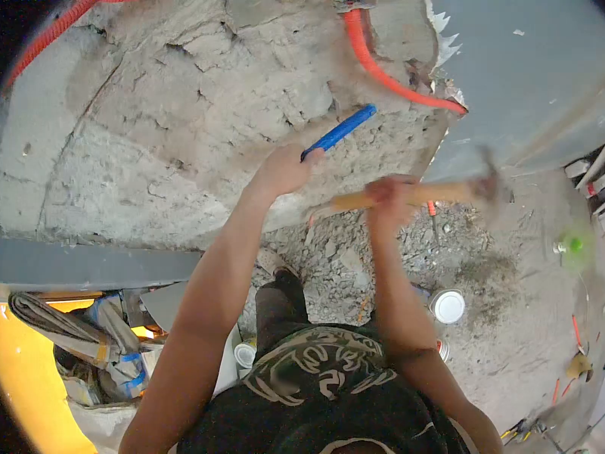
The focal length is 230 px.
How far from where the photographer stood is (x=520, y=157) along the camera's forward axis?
946 millimetres

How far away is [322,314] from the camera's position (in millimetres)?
1387

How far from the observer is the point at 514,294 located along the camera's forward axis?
1.01 m

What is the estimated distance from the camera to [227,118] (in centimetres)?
42.0

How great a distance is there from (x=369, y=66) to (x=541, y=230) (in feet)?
5.87

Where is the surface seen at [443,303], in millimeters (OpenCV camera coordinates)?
(724, 392, 995)

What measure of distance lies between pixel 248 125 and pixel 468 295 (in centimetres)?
146.3

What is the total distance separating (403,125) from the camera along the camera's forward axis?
1.848 feet

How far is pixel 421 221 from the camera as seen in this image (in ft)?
4.04

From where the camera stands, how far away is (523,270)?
1014 millimetres

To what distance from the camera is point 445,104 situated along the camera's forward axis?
1.352 feet

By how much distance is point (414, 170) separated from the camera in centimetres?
89.5

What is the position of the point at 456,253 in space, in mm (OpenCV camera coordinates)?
(914, 149, 1158)

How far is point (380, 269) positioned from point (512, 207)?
147.3cm

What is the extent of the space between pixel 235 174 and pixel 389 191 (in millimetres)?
482

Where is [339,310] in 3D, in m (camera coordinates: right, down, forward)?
(0.222, 0.513, 1.348)
